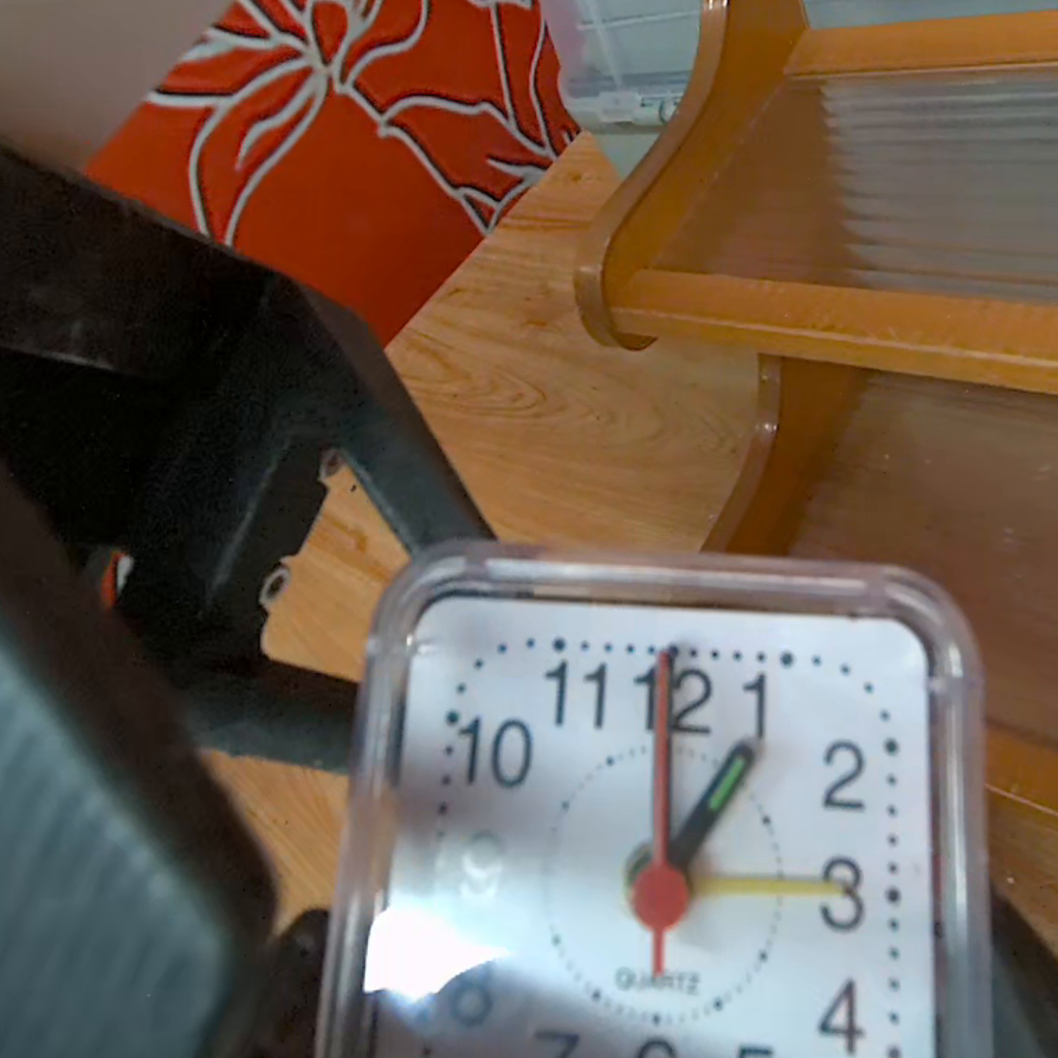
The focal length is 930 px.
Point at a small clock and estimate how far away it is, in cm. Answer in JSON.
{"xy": [656, 1030], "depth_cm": 7.8}
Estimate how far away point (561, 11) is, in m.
0.462
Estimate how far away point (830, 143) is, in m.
0.309
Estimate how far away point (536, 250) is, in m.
0.647
